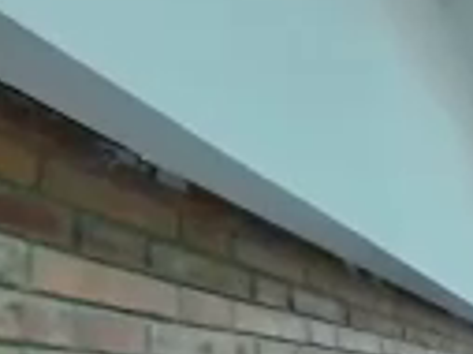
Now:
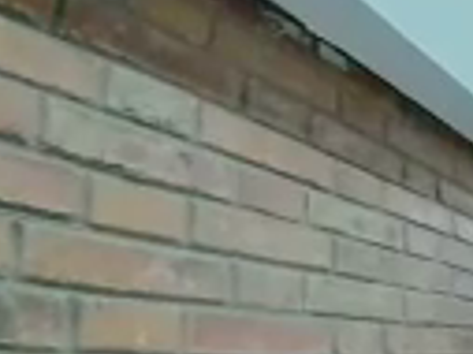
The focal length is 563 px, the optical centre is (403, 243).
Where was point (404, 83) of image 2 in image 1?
[245, 203]
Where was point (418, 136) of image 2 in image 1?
[266, 248]
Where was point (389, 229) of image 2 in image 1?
[239, 348]
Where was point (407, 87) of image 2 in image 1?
[249, 206]
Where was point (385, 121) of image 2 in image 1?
[229, 239]
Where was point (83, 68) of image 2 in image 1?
out of view
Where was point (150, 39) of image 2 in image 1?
out of view
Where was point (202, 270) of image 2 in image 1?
out of view
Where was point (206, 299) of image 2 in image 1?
out of view
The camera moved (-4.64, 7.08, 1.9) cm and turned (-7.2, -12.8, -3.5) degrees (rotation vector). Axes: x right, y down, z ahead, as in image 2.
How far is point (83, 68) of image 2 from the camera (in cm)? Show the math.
Same point in image 1: out of view, so can't triangulate
Depth ≈ 50.1 cm
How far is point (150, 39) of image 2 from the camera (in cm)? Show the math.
Same point in image 1: out of view, so can't triangulate
Depth ≈ 56.9 cm
